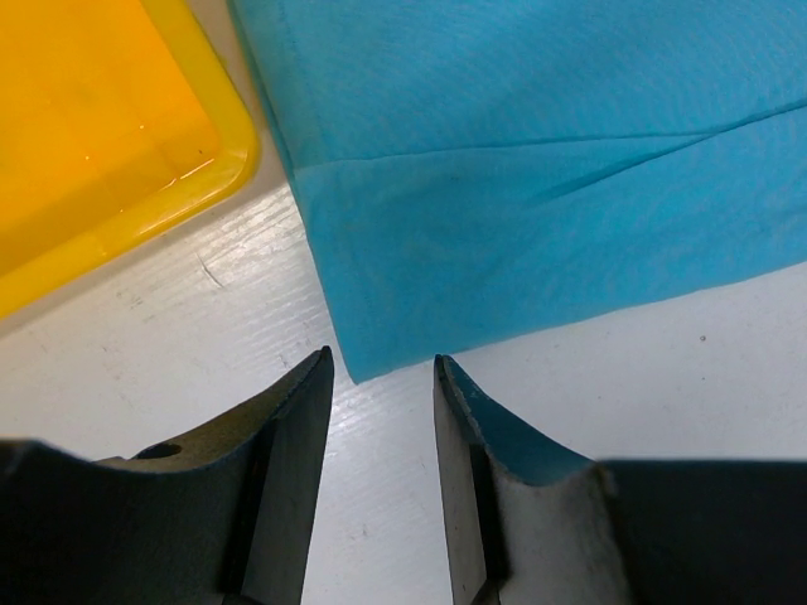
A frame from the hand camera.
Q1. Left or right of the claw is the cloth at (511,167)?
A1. right

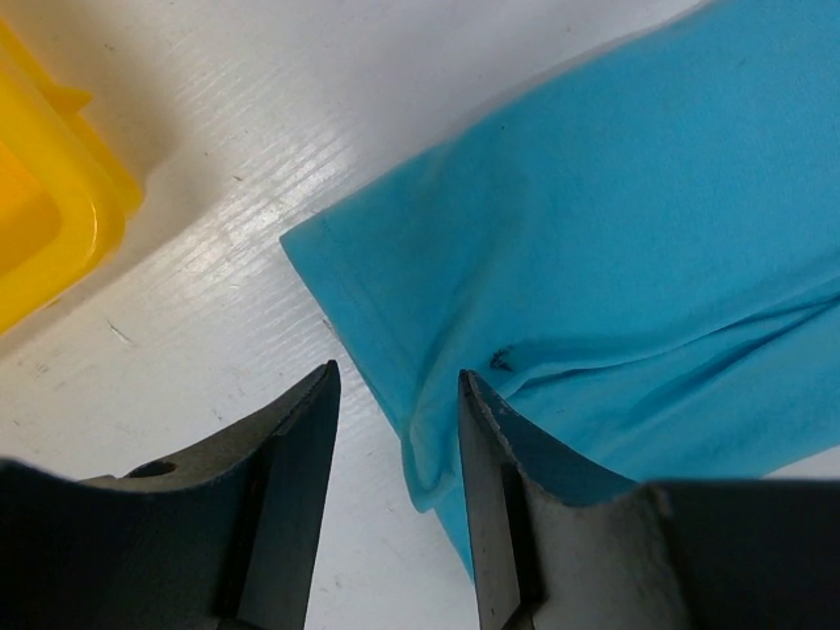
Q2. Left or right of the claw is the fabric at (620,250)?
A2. right

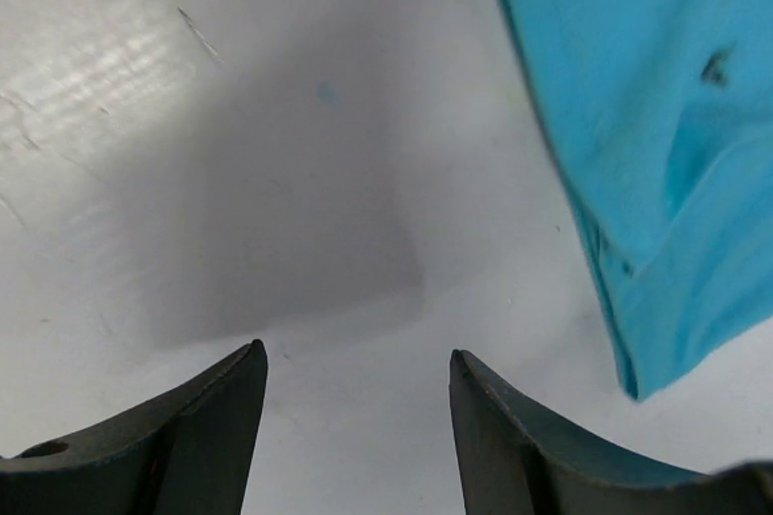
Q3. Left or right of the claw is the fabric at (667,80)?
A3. right

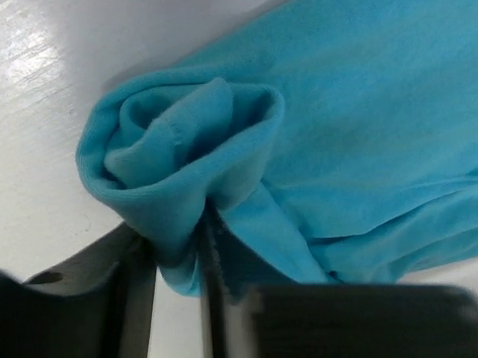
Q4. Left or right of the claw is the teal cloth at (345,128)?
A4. right

